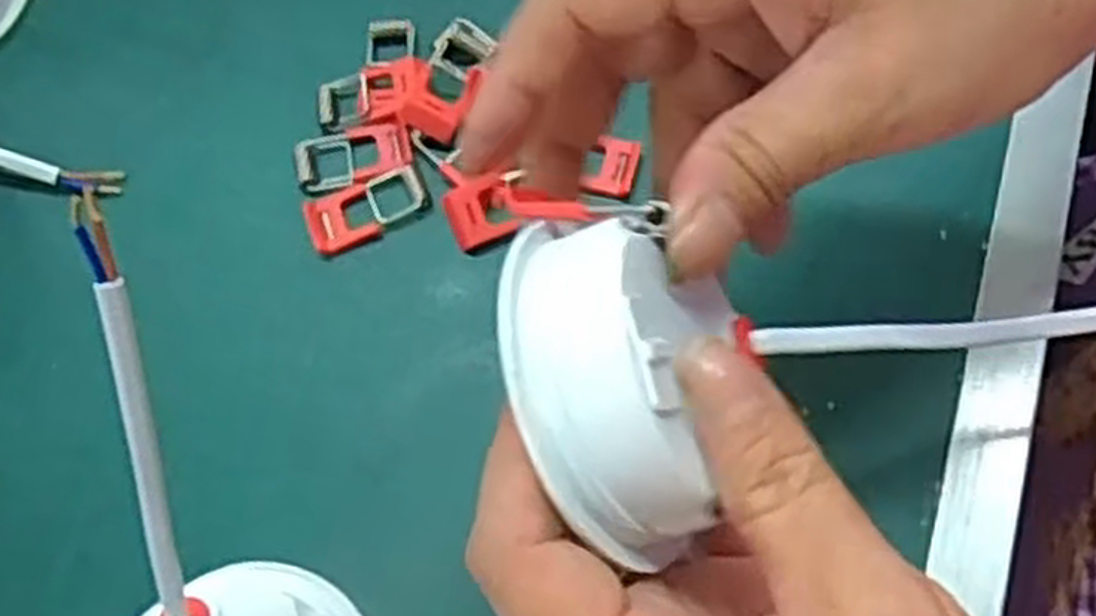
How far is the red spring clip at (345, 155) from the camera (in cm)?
35.7
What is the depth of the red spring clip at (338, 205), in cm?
34.9
